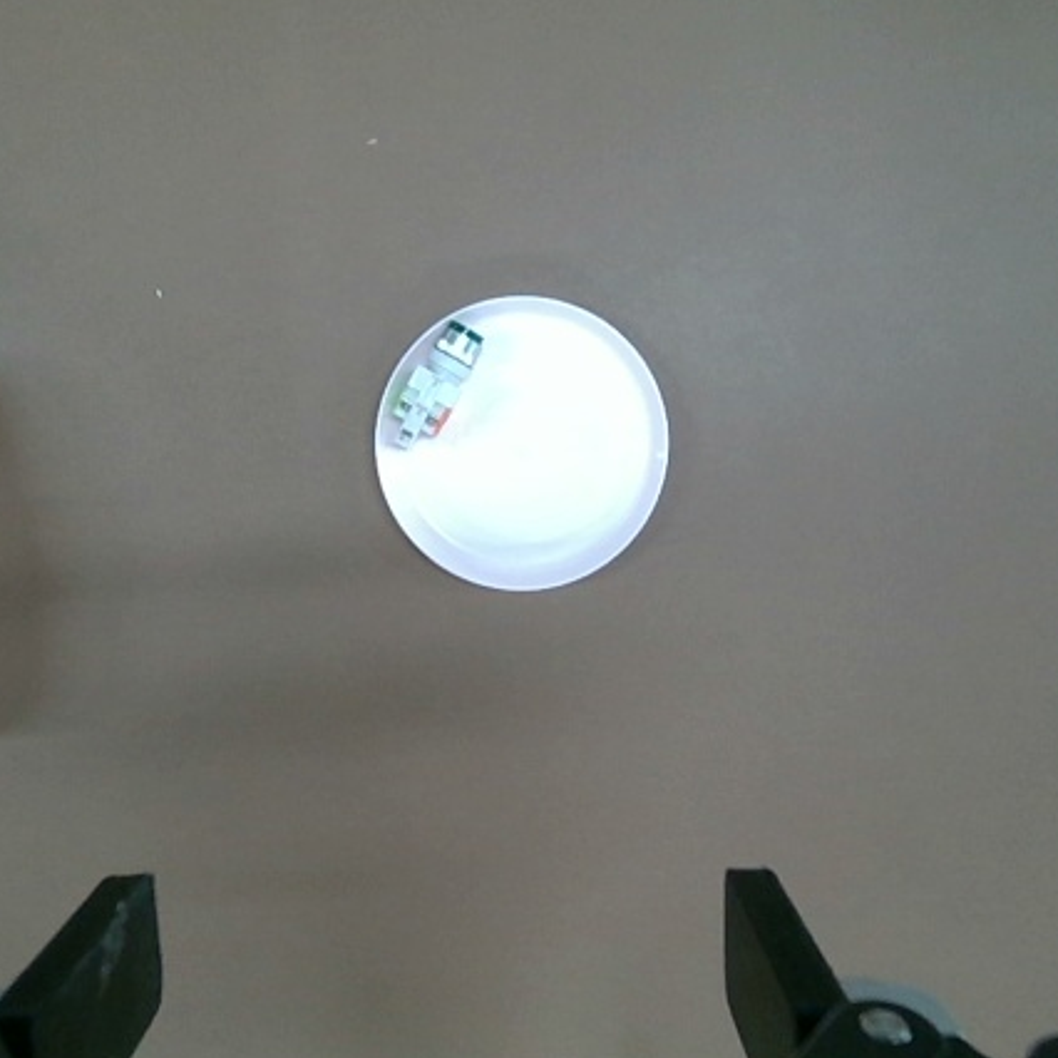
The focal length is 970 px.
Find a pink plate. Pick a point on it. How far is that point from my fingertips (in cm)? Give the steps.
Where the fingertips would meet: pixel (441, 890), depth ≈ 16.4 cm
Pink plate: pixel (550, 490), depth ≈ 62.3 cm
Forward = object depth - fingertip depth = 62.3 - 16.4 = 45.9 cm
Right of the fingertips ≈ 4.0 cm
Down from the fingertips ≈ -9.2 cm
Straight-line distance = √(forward² + right² + down²) = √(45.9² + 4.0² + (-9.2)²) = 47.0 cm
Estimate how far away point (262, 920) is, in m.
0.67
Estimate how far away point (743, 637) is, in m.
0.63
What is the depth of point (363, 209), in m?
0.61
